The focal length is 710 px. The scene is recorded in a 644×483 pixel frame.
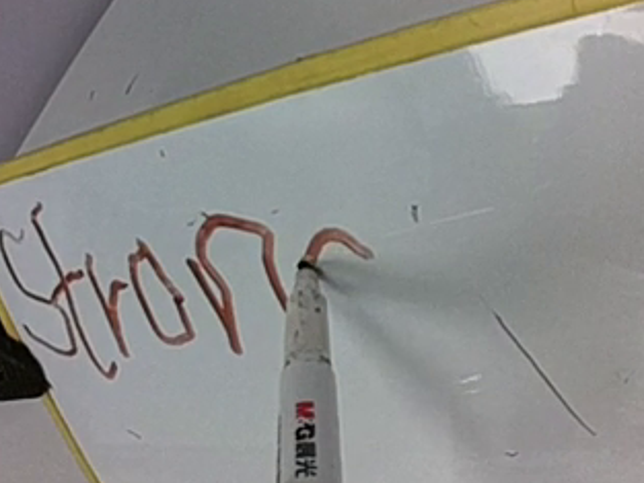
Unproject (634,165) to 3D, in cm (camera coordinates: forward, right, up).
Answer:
(10.8, 5.1, 1.2)

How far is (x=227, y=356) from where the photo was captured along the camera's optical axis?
0.580 feet

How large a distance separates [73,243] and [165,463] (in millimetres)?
77

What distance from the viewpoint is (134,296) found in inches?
7.24

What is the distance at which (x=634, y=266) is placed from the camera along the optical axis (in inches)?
4.60

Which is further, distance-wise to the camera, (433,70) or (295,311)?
(295,311)

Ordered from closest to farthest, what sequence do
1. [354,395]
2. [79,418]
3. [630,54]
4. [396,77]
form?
[630,54] < [396,77] < [354,395] < [79,418]

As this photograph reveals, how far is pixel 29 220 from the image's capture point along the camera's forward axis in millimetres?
195

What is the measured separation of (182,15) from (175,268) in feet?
1.695

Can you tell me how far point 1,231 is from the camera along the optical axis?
20.5cm

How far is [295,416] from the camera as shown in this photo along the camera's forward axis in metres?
0.119

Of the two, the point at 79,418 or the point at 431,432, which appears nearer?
the point at 431,432

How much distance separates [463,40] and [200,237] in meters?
0.079

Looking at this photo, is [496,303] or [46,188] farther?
[46,188]

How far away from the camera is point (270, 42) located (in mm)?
519

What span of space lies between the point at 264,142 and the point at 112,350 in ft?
0.309

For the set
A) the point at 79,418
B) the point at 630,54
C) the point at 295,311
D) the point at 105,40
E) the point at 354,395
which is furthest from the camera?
the point at 105,40

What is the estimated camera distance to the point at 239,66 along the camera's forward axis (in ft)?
1.721

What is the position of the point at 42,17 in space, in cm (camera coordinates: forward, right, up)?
(71.6, -31.1, 24.4)

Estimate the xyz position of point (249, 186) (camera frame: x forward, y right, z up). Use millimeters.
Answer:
(148, -15, 12)

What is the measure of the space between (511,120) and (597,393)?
5.9 cm

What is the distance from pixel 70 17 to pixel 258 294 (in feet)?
2.280

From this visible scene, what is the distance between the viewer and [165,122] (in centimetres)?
15.1
